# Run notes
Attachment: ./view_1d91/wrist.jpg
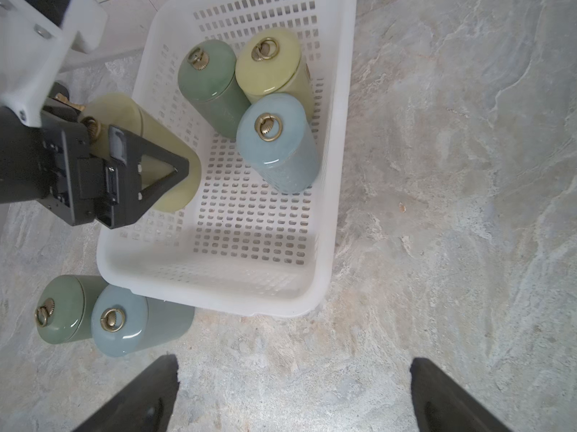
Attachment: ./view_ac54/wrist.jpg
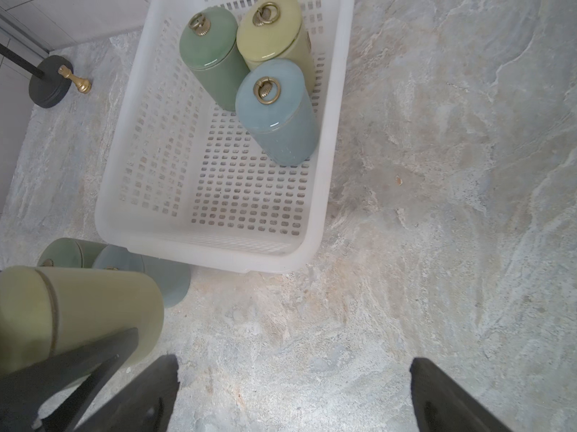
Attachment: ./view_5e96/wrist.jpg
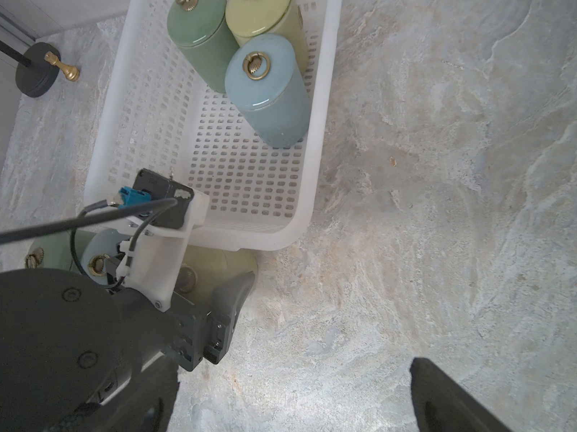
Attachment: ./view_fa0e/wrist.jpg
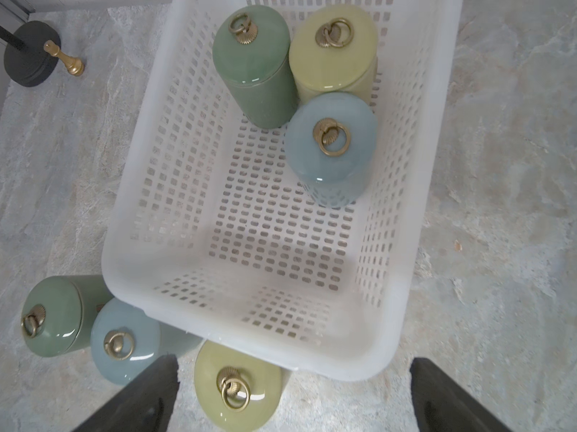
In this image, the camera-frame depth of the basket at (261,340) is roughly 0.187 m.
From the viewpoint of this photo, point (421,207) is 0.174 m away.
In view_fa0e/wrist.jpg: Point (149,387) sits 0.070 m from the camera.
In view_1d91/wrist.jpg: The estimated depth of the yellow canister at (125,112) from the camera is 0.203 m.
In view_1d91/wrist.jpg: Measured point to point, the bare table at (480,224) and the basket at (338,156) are 0.182 m apart.
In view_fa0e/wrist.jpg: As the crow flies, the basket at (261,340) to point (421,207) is 0.152 m.
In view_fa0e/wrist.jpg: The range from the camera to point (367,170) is 0.215 m.
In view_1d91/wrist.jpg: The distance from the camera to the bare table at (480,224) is 0.263 m.
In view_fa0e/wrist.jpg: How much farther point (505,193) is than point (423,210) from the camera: 0.080 m.
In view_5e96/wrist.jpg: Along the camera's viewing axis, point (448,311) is 0.243 m out.
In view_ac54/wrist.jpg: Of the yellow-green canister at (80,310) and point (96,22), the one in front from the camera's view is the yellow-green canister at (80,310).
